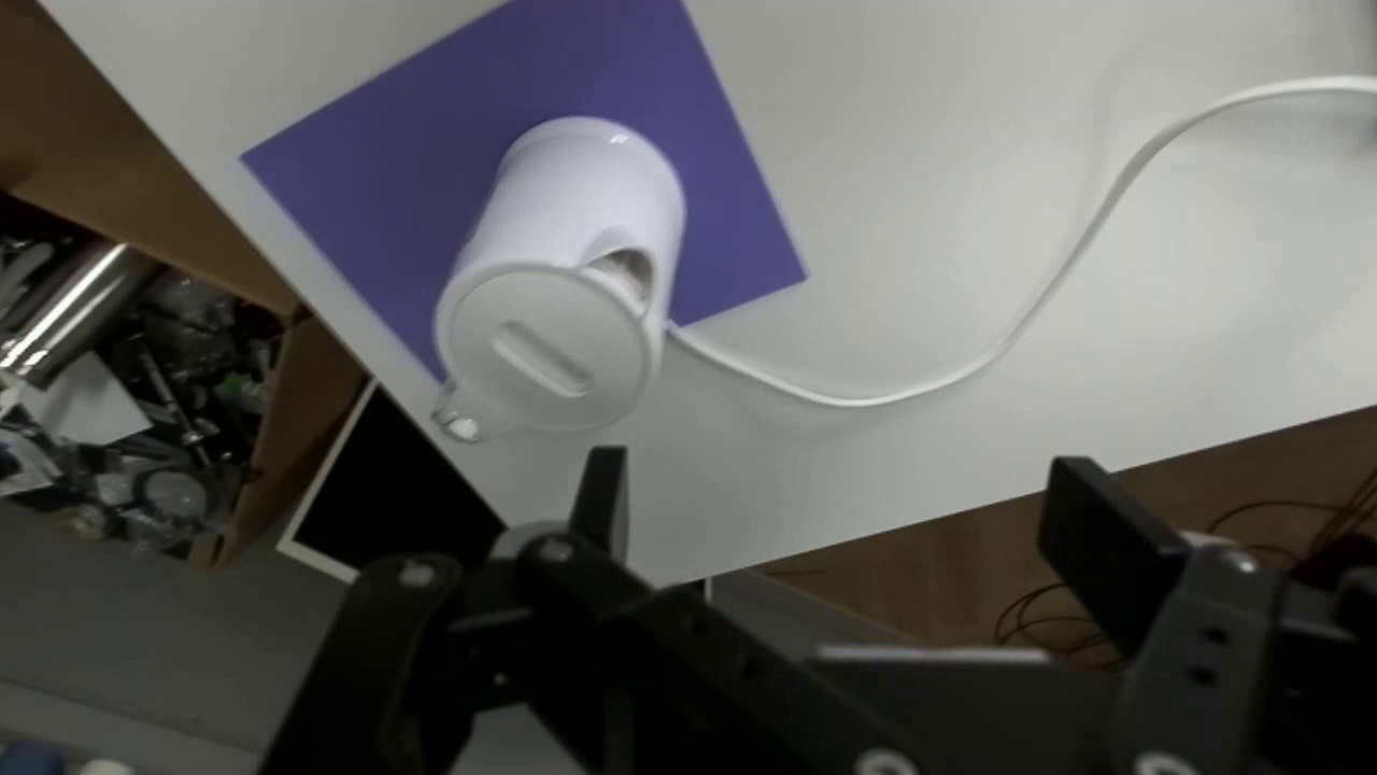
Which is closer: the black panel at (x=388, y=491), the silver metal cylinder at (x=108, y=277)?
The silver metal cylinder
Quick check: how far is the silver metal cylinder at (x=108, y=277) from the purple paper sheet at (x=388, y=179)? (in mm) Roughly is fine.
569 mm
